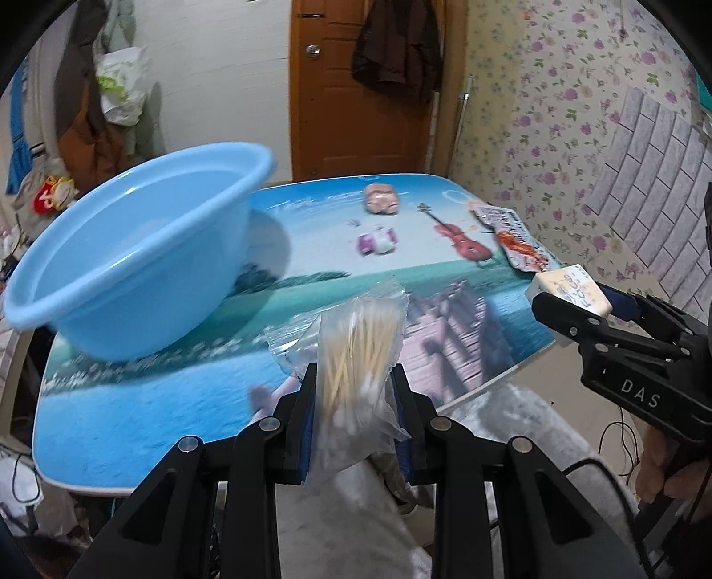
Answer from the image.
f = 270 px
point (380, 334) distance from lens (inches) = 5
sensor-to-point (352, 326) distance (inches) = 5
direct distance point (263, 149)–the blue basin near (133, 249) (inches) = 6
